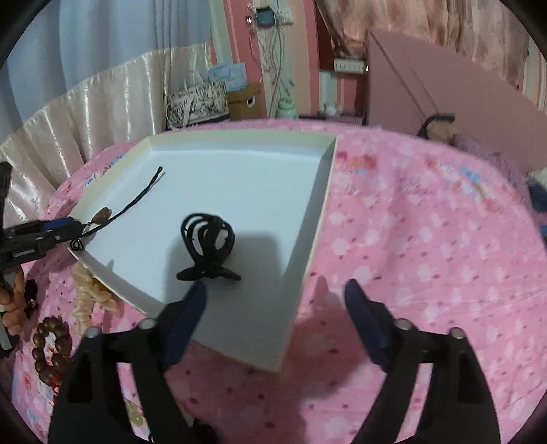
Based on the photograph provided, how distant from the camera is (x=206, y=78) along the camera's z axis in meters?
0.87

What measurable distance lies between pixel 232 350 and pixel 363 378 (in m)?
0.09

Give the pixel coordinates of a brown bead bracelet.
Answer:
(52, 345)

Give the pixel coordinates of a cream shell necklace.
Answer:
(92, 294)

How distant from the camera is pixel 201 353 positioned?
11.6 centimetres

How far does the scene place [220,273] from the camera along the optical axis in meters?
0.14

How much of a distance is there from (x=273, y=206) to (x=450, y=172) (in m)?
0.24

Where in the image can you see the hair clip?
[208,246]

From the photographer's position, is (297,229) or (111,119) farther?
(111,119)

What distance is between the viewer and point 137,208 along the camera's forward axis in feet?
0.74

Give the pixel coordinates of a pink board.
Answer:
[445, 85]

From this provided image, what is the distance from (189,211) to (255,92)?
0.92 m

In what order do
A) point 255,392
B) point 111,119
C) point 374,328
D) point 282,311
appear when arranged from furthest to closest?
point 111,119, point 282,311, point 255,392, point 374,328

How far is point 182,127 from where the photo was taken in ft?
2.24

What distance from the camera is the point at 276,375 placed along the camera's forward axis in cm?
10.4

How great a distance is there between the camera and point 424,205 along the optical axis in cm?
16.9

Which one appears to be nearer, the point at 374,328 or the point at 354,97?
the point at 374,328

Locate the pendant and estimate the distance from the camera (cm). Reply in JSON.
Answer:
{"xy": [102, 216], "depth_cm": 21.5}

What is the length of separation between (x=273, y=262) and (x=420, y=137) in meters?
1.00

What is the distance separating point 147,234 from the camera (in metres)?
0.19

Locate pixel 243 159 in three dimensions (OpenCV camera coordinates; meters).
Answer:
(-0.038, -0.080, 0.260)

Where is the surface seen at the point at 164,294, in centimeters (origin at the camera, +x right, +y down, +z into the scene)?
(-8.8, 5.8, 14.7)
